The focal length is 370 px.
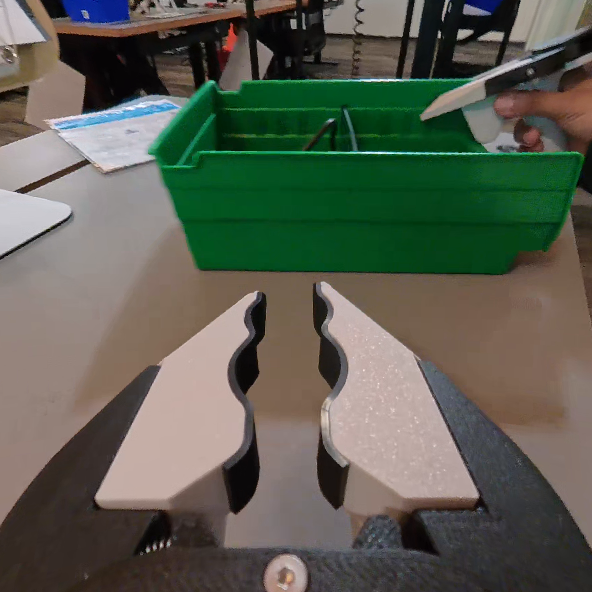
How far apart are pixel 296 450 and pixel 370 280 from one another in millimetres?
163

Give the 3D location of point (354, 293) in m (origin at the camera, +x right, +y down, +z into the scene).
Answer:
(0.047, -0.001, 0.298)

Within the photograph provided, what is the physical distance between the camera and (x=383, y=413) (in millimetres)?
79

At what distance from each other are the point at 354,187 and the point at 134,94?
2.841 metres

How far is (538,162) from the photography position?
0.246m

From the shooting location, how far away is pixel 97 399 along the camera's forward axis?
0.718 ft

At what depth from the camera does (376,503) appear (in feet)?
0.211

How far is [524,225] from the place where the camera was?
0.277 m

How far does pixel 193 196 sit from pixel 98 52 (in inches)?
101.79

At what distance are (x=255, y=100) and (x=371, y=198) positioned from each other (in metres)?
0.219

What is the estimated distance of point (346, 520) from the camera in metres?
0.165

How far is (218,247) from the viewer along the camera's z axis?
30.3 cm

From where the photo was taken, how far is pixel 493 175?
0.252m

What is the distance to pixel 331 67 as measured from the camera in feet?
15.618

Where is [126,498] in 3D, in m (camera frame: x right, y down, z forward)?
(-0.030, 0.035, 0.061)

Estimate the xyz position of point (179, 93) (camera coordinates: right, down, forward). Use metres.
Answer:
(-1.154, -1.981, 3.817)
